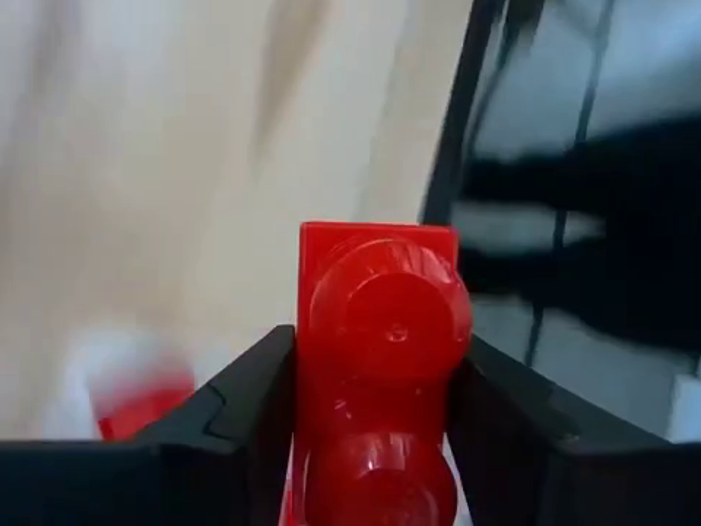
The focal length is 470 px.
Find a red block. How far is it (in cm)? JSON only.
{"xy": [377, 358], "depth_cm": 8.0}
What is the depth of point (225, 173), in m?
0.237
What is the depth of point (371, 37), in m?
0.275
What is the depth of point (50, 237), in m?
0.198
